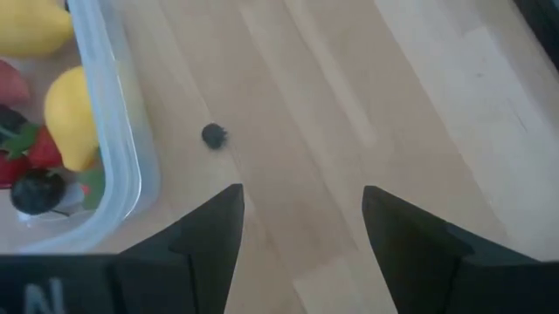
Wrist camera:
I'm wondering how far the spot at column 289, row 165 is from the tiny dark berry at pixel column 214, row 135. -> 52 mm.
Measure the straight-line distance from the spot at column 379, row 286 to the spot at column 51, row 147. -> 211 mm.
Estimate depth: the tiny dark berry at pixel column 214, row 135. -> 183 mm.
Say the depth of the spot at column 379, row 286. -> 173 mm.
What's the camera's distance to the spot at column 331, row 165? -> 188 mm.
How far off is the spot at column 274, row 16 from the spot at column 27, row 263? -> 212 mm.
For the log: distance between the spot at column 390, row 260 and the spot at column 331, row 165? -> 104 mm.
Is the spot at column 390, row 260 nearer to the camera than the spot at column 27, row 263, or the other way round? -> The spot at column 27, row 263.
